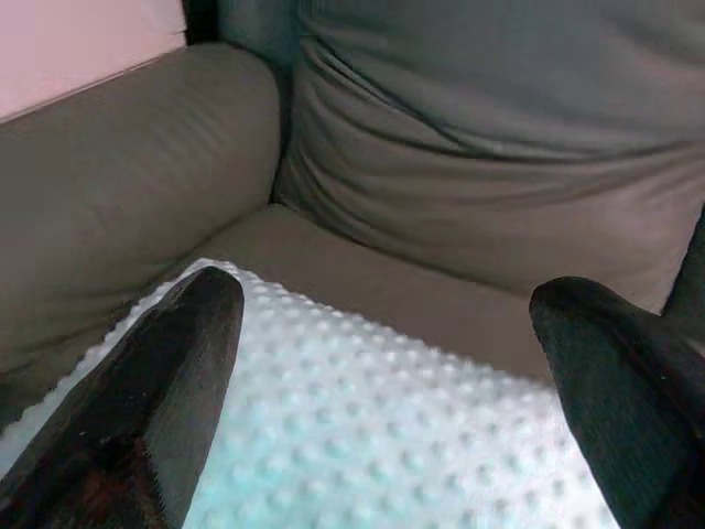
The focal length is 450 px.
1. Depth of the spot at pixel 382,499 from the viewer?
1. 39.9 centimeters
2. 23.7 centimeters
2
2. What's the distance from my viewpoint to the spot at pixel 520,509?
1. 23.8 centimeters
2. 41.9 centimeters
1
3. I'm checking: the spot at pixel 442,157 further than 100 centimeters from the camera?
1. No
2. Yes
1
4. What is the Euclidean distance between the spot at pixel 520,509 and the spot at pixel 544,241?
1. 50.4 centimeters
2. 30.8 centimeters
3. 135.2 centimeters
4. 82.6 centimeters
2
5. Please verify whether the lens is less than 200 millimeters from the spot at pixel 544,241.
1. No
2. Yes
1
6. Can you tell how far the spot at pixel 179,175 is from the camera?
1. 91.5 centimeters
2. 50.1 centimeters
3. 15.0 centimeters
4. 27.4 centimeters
2
